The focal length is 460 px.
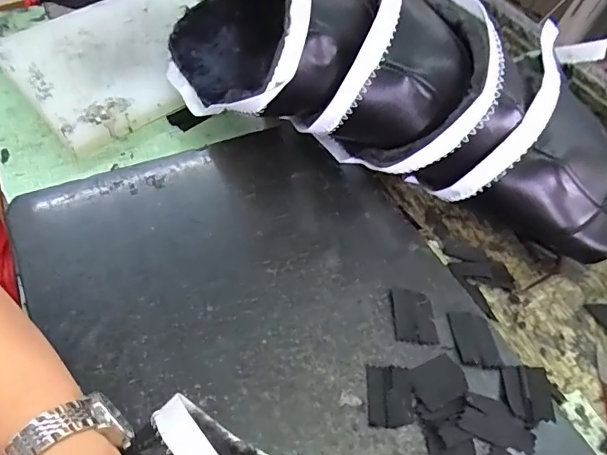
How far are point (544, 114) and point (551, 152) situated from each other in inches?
1.15

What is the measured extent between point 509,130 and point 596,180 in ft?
0.278

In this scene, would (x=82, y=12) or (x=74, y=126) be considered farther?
(x=82, y=12)

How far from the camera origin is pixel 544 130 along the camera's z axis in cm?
37.7

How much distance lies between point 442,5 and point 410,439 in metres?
0.354

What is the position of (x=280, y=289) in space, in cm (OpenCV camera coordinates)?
(-2.0, 4.6, 34.6)

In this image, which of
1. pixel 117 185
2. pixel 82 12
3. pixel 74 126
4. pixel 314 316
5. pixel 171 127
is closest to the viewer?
pixel 314 316

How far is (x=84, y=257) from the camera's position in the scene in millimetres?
323

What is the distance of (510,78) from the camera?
0.373 m

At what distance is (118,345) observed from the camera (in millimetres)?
296

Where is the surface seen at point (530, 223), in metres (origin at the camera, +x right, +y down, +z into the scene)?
(0.174, -0.003, 0.397)

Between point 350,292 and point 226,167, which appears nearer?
point 350,292

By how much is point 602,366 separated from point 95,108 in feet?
1.600

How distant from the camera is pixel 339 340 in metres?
0.328

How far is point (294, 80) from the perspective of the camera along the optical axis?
356mm

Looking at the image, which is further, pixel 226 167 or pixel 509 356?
pixel 226 167

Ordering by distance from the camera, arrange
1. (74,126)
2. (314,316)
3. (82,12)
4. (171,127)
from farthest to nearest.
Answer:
(82,12), (171,127), (74,126), (314,316)

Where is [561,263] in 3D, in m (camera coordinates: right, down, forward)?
(0.215, 0.031, 0.435)

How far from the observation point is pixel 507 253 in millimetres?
434

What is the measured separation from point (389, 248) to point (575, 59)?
0.862 ft

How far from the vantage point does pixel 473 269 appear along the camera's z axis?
415mm

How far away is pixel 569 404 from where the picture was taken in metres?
0.359

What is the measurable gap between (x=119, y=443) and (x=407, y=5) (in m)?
0.354
